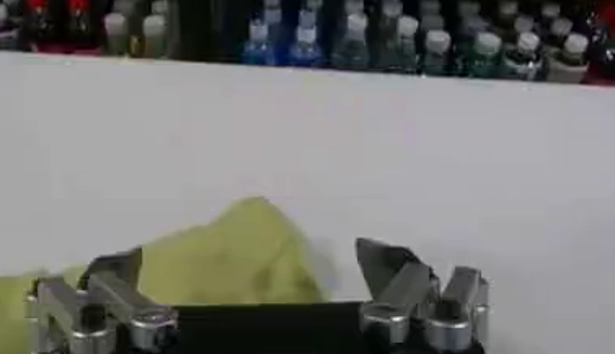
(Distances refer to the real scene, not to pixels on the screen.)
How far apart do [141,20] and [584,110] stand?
2.568 feet

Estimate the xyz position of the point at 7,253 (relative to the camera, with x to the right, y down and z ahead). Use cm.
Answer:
(-14.0, 3.6, 23.8)

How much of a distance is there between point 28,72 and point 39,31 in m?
0.628

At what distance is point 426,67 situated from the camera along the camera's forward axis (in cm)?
93.2

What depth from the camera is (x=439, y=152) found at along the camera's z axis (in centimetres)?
32.4

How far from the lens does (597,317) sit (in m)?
0.248

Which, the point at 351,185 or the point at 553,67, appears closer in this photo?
the point at 351,185

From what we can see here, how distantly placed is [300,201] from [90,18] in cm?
78.0

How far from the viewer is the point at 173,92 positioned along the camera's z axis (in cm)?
35.0

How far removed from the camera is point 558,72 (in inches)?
36.09

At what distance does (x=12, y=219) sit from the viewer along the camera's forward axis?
0.833 ft

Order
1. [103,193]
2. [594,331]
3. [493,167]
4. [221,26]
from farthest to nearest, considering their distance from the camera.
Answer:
1. [221,26]
2. [493,167]
3. [103,193]
4. [594,331]

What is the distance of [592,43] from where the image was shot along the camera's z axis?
92.3cm

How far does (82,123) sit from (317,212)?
0.156 m

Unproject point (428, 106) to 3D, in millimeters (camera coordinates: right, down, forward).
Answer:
(77, -46, 359)

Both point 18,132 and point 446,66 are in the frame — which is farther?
point 446,66

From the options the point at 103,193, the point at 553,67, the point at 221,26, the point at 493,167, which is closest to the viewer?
the point at 103,193

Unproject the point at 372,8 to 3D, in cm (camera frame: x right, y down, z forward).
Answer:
(11.5, -30.1, 97.5)

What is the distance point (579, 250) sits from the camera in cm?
27.7

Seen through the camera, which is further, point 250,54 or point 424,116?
point 250,54

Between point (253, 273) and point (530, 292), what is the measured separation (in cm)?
12.2

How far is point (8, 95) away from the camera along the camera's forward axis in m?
0.331

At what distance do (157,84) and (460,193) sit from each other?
0.668ft
